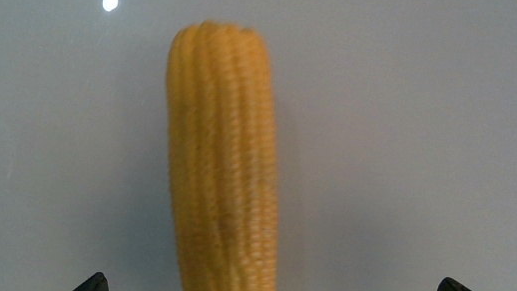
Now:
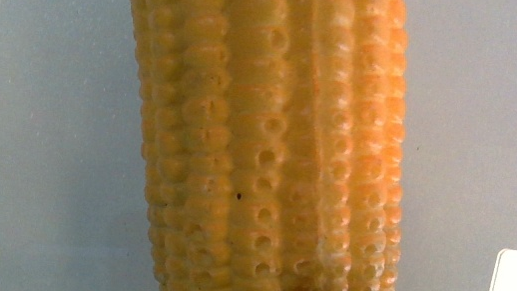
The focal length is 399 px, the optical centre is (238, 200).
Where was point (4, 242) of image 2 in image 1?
[103, 210]
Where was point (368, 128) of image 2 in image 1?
[245, 122]
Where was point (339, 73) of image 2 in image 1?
[231, 104]
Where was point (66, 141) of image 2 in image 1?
[133, 158]
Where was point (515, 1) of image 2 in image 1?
[344, 71]
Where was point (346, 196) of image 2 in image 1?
[238, 146]
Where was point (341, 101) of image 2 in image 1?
[232, 113]
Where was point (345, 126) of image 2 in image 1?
[235, 121]
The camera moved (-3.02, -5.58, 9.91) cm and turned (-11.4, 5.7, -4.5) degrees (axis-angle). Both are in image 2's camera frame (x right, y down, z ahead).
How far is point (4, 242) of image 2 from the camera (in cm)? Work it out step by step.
Match in image 1: (103, 210)
Lens distortion: small
Corrected for the turn = (103, 210) rotated by (11.4, -5.7, 4.5) degrees = (57, 116)
Shift in y = 116 − 242 = -126 px
Pixels from centre = 116 − 200 = -84 px
Depth = (focal length × move down − pixels from centre × move ahead) ÷ shift = (399 × (-5.58) − (-84) × 9.91) ÷ (-126) = (-2226.42 − (-832.44)) ÷ (-126) = -1393.98 ÷ (-126) = 11.1 cm
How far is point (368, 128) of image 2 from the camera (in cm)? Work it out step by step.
Match in image 1: (245, 122)
Lens distortion: small
Corrected for the turn = (245, 122) rotated by (11.4, -5.7, 4.5) degrees = (214, 34)
Shift in x = 214 − 368 = -154 px
Pixels from centre = 214 − 238 = -24 px
Depth = (focal length × move right − pixels from centre × move ahead) ÷ shift = (399 × (-3.02) − (-24) × 9.91) ÷ (-154) = (-1204.98 − (-237.84)) ÷ (-154) = -967.14 ÷ (-154) = 6.3 cm
